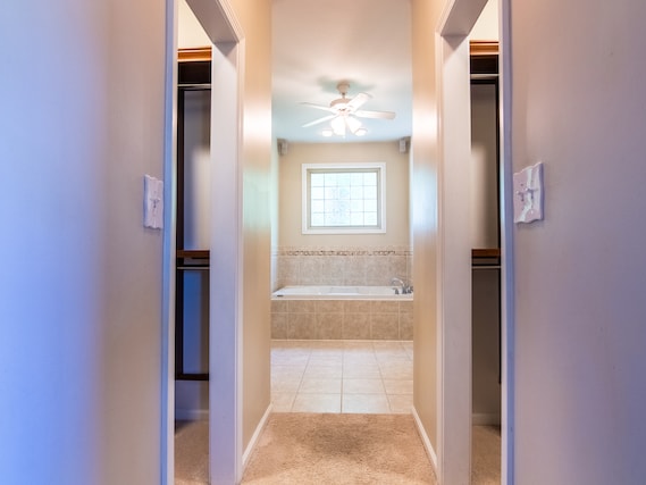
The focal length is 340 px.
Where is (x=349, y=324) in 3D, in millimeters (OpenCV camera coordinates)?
(308, 954, 3952)

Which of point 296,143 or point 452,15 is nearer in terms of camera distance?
point 452,15

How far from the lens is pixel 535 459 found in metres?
0.74

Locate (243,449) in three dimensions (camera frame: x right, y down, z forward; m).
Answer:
(-0.38, 0.99, 1.64)

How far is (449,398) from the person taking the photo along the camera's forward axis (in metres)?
1.47

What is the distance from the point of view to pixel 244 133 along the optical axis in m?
1.68

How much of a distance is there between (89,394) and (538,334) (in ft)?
3.12

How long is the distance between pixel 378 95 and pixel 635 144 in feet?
12.1

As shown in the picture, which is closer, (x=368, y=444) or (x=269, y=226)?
(x=368, y=444)

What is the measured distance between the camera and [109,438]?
75cm

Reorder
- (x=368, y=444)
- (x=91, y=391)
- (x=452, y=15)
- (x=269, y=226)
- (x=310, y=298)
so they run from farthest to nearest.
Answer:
(x=310, y=298)
(x=269, y=226)
(x=368, y=444)
(x=452, y=15)
(x=91, y=391)

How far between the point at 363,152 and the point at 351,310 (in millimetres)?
2625

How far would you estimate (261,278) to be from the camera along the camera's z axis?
6.59 ft

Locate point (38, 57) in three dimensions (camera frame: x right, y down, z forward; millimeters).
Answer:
(-476, -309, 579)

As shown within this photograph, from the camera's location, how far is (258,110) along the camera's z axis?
1.93 meters

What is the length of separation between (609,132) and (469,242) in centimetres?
100

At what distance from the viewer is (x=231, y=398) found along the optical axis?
1.54m

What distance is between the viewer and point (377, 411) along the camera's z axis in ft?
7.23

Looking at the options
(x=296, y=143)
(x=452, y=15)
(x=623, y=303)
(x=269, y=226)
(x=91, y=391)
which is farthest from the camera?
(x=296, y=143)

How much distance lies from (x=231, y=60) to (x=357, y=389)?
7.59 ft

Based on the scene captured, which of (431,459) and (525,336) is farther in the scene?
(431,459)

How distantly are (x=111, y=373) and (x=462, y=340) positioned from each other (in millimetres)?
1312

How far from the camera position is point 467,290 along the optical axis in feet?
4.90
